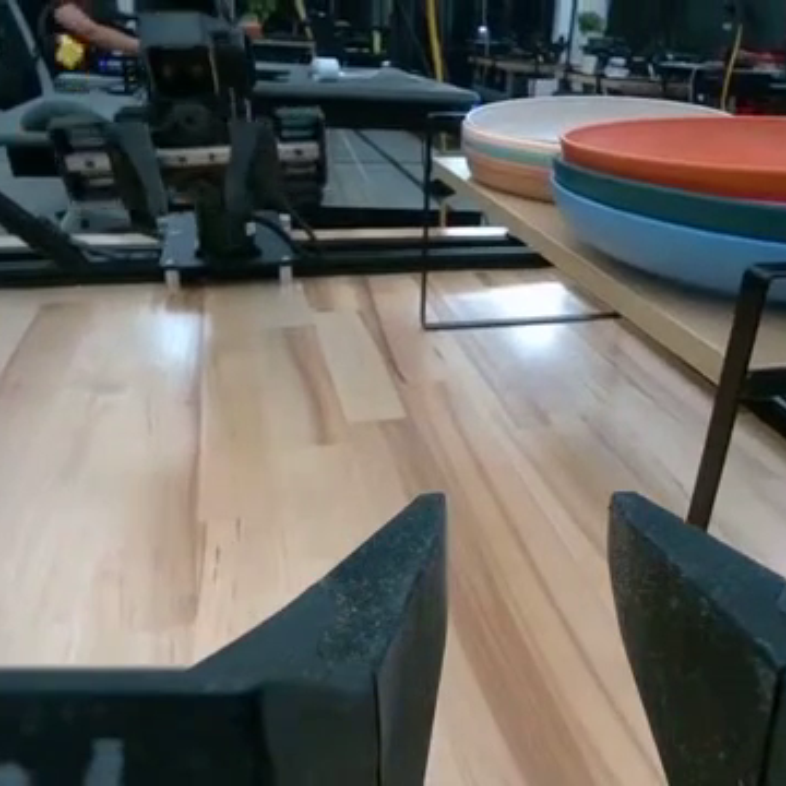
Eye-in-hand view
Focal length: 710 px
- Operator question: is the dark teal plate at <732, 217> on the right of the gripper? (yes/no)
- yes
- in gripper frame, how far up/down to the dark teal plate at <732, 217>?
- In the gripper frame, the vertical correction needed to align with the dark teal plate at <732, 217> is 1.1 in up.
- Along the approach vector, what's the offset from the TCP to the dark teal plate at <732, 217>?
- The fingertips would come level with the dark teal plate at <732, 217> after a forward move of 6.4 in.
